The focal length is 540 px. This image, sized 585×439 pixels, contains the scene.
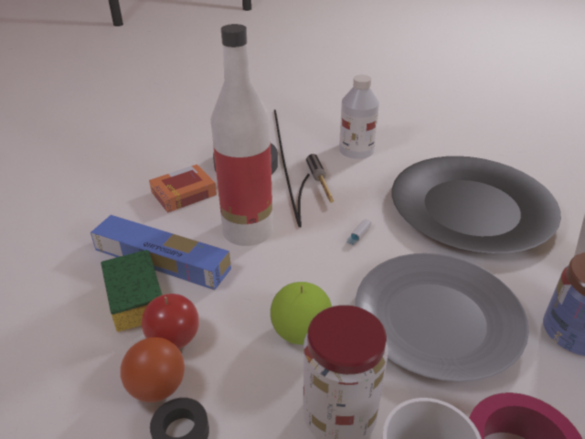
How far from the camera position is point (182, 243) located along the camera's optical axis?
0.73 m

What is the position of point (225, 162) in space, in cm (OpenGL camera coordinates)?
(-8.7, 7.4, -70.2)

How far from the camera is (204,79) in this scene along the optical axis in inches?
48.84

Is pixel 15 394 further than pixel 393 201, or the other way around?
pixel 393 201

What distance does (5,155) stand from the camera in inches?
38.64

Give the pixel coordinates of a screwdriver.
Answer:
[318,173]

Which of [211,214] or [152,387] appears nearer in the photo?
[152,387]

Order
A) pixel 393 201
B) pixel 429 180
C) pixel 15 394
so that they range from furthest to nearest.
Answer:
pixel 429 180
pixel 393 201
pixel 15 394

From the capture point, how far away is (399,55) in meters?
1.35

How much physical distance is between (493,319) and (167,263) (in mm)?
421

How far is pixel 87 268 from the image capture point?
0.75 m

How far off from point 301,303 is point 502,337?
0.24 m

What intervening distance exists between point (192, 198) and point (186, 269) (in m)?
0.18

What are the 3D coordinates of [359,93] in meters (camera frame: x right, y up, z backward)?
(0.113, 0.211, -0.909)

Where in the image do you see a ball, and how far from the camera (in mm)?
(152, 369), 546 mm

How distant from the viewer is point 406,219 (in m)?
0.80

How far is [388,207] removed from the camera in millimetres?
856

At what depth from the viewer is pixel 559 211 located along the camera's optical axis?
2.671 feet

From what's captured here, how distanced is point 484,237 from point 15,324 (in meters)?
0.64
